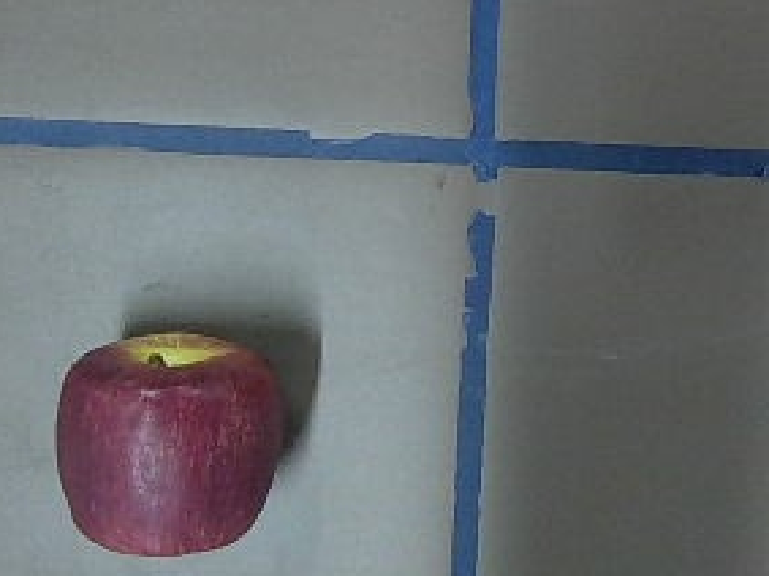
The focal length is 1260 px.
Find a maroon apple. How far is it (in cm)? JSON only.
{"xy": [169, 417], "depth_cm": 40.4}
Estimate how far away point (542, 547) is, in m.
0.483
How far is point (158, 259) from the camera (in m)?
0.467
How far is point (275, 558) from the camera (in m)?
0.486
